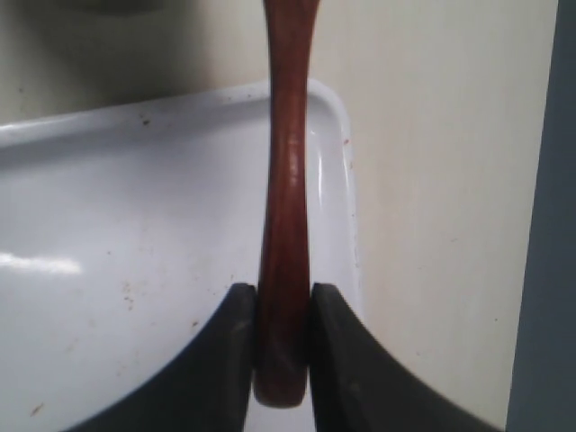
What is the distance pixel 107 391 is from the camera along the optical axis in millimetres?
185

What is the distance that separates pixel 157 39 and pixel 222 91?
31 millimetres

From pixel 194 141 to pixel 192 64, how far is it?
3.1 cm

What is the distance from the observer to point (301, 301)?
103 mm

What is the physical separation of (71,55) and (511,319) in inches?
14.88

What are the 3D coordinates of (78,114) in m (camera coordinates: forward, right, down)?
(0.155, -0.072, -0.029)

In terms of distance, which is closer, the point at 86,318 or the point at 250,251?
the point at 86,318

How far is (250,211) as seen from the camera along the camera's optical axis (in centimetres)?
20.8

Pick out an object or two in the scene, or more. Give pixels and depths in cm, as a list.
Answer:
- tray [118, 226]: 17.5 cm
- spoon [283, 180]: 10.1 cm

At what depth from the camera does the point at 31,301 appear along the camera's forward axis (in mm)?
163

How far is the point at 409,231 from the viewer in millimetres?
281

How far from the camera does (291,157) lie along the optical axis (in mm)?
101

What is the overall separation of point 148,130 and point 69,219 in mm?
44

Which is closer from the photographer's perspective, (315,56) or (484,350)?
(315,56)

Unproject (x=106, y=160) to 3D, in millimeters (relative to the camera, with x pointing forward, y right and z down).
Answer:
(168, -68, -14)

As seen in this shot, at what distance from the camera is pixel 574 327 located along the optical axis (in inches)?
13.72

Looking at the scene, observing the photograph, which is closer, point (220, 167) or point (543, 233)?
point (220, 167)

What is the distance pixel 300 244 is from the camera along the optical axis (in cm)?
10.3
